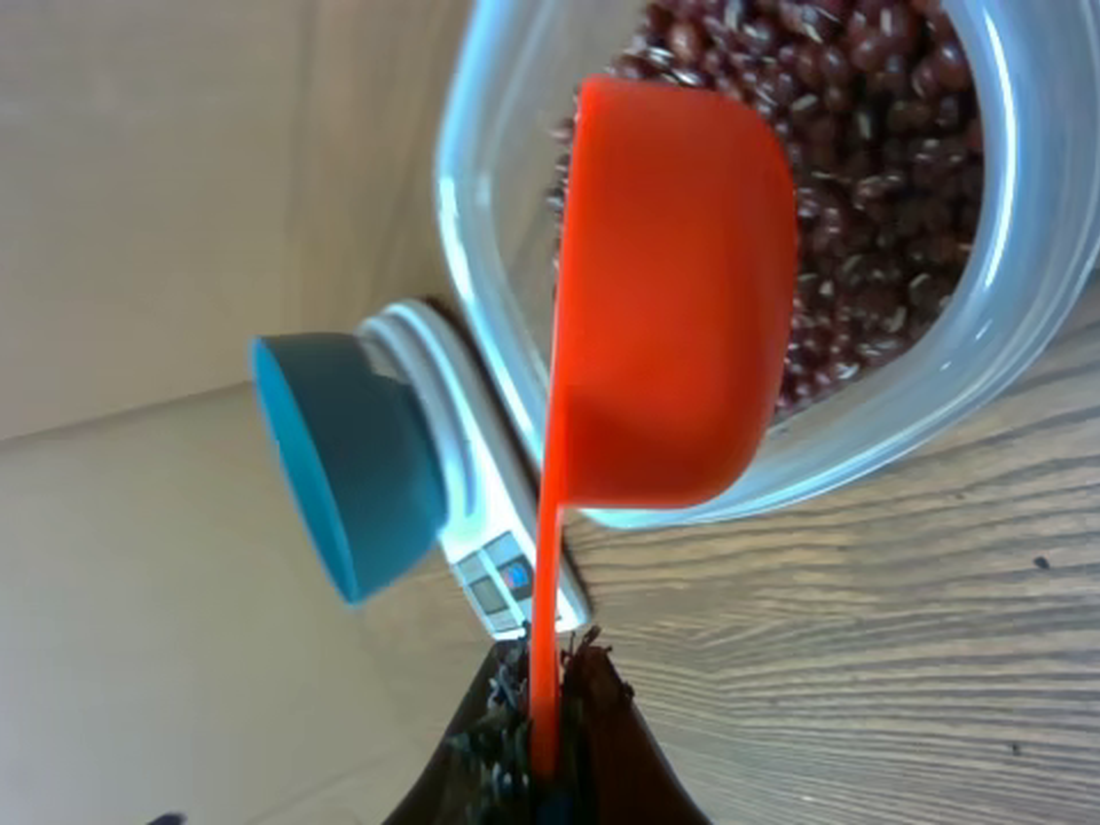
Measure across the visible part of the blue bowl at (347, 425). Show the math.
Actual size ≈ 14.1 cm
Edge pixels: (313, 333), (400, 575)
Size in the image = sqrt((400 - 313)^2 + (575 - 333)^2) = 257 px
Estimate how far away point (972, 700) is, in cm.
19.9
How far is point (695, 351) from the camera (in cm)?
9.3
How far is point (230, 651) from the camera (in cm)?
108.9
